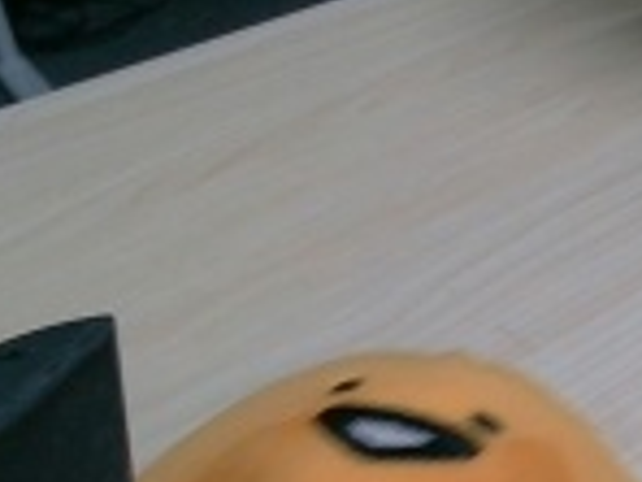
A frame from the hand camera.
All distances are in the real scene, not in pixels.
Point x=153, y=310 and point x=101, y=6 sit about 199 centimetres from each other.
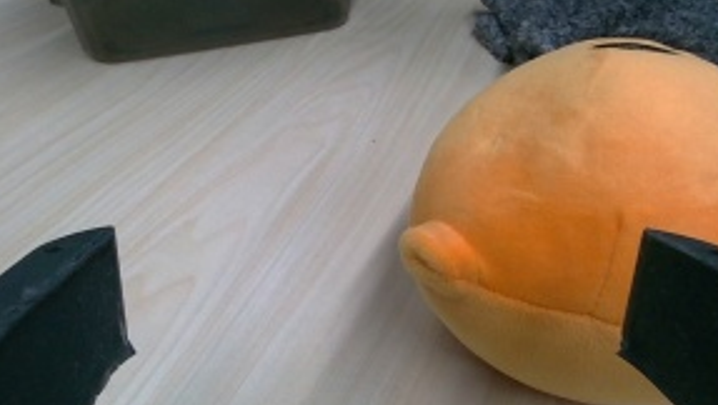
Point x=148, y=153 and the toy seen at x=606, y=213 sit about 24 centimetres from each other.
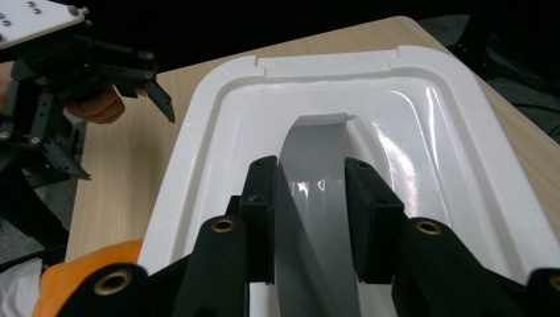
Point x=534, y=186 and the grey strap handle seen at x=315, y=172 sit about 35 centimetres from each other.
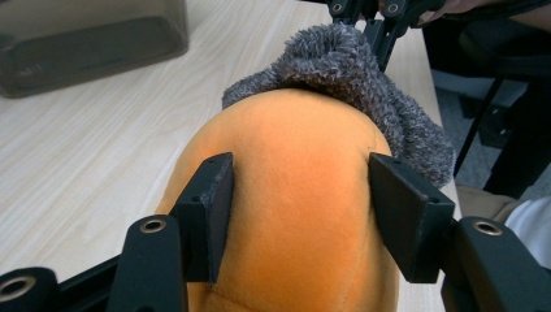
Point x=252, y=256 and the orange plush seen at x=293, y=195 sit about 2 centimetres from each other.
